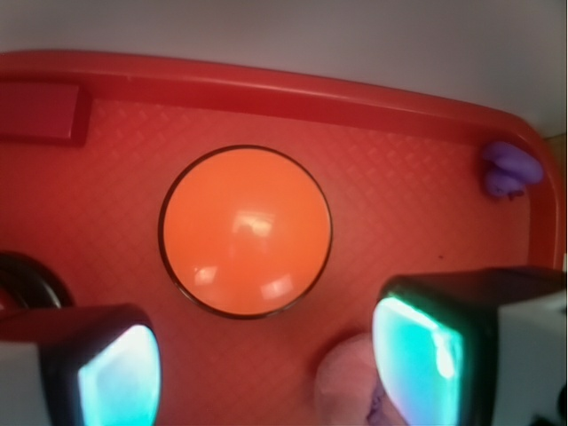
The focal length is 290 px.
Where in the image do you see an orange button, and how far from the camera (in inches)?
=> [245, 231], 4.8 inches
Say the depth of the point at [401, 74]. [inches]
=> About 5.7 inches.
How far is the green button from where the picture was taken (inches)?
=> Not in view.
